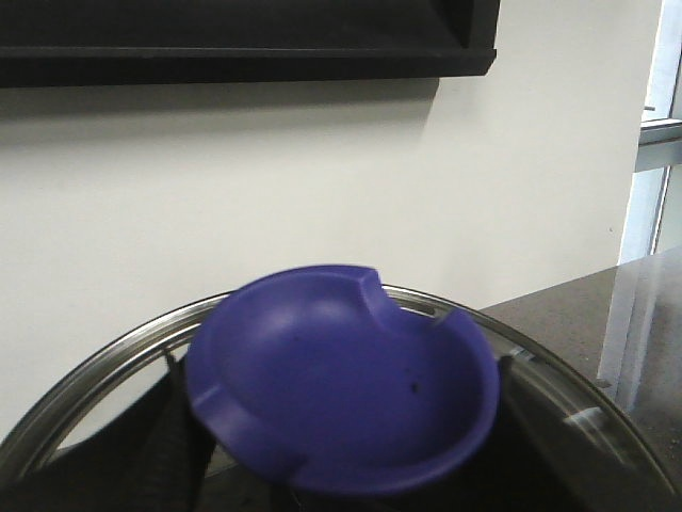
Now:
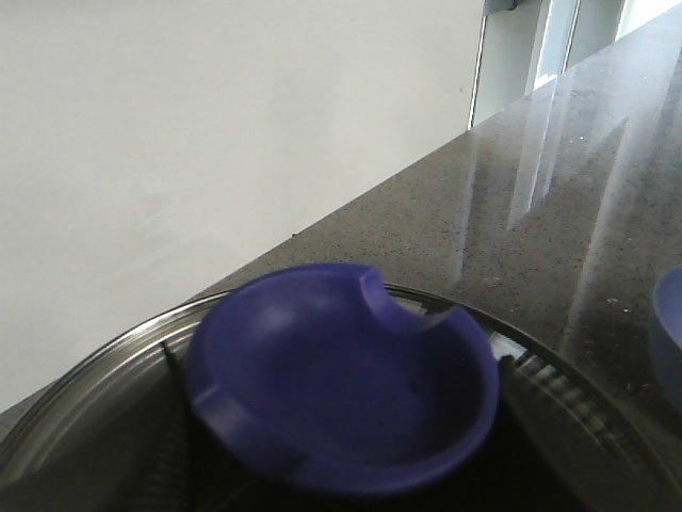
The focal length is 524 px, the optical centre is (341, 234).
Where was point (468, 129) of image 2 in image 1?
[617, 265]
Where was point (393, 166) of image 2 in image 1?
[538, 284]
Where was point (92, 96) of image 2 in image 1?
[333, 207]
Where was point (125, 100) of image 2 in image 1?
[350, 211]
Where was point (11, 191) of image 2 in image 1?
[281, 254]
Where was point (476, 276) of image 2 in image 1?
[591, 377]
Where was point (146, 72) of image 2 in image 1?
[365, 196]
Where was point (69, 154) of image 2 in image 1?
[314, 238]
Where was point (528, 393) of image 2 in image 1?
on the gripper
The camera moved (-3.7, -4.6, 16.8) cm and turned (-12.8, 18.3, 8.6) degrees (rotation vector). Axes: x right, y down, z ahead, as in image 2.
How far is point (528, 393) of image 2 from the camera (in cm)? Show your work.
In image 1: it moves with the camera, so can't triangulate
Depth ≈ 9.8 cm
